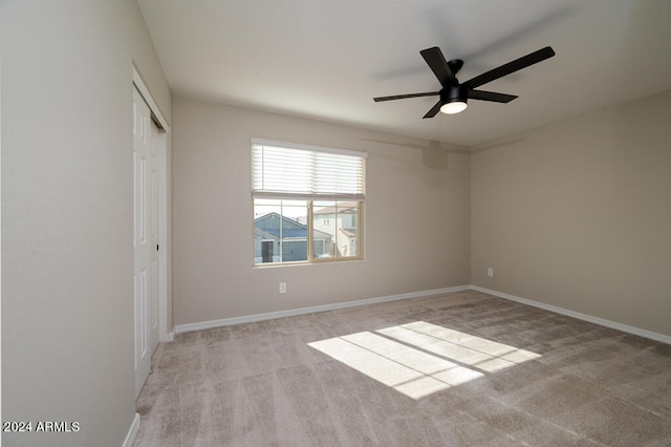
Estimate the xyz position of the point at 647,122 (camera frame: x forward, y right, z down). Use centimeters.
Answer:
(307, 338, -110)

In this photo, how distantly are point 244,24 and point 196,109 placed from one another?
1542 millimetres

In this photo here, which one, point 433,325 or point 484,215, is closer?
point 433,325

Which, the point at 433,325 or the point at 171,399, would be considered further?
the point at 433,325

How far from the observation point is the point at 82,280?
1.08 m

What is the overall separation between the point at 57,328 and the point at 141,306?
4.51 feet

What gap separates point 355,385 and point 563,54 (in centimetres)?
311

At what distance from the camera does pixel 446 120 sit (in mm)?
3787

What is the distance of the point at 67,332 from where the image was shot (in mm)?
972

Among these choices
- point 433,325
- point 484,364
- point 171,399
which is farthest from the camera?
point 433,325

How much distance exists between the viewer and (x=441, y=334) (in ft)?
10.2

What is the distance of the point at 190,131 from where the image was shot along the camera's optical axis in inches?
125

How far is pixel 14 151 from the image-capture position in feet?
2.38

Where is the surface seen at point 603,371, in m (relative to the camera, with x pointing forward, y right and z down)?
(2.33, 2.21, 1.22)

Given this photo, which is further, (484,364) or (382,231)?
(382,231)

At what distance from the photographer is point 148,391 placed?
6.73 feet

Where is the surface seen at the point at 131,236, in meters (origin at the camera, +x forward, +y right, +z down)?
(1.68, -1.21, 0.08)

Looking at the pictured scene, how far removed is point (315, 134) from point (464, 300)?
335 cm

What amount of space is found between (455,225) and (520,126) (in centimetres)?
177

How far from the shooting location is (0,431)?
66 cm

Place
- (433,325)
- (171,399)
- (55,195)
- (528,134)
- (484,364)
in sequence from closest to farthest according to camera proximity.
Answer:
(55,195)
(171,399)
(484,364)
(433,325)
(528,134)

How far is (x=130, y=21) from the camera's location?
166 centimetres

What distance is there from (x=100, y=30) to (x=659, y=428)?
3.69 m
